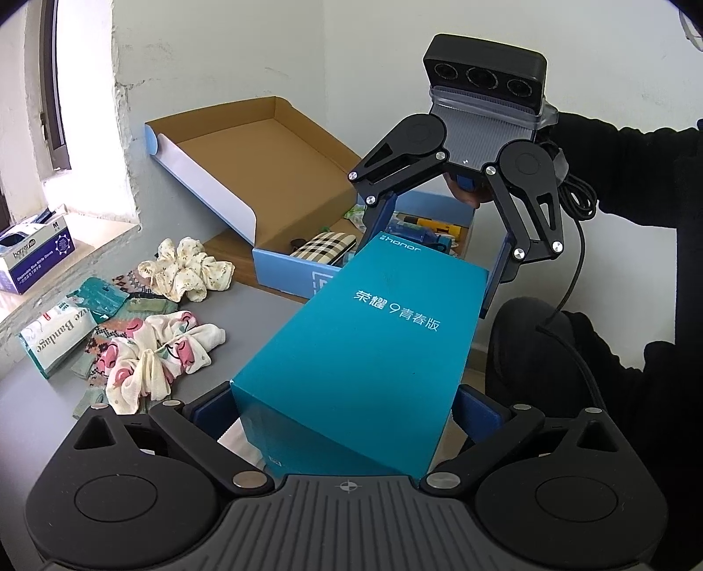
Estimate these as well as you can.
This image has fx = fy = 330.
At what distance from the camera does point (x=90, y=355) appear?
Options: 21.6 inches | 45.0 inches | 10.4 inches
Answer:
10.4 inches
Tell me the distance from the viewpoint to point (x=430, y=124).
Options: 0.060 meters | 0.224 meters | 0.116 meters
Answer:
0.224 meters
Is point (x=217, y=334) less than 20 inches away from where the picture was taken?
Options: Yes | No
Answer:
Yes
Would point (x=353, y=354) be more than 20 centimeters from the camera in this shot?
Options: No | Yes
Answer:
No
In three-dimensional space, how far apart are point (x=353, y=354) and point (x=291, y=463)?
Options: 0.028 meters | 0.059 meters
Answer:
0.059 meters
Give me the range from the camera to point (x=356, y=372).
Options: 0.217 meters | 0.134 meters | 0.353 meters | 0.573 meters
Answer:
0.134 meters
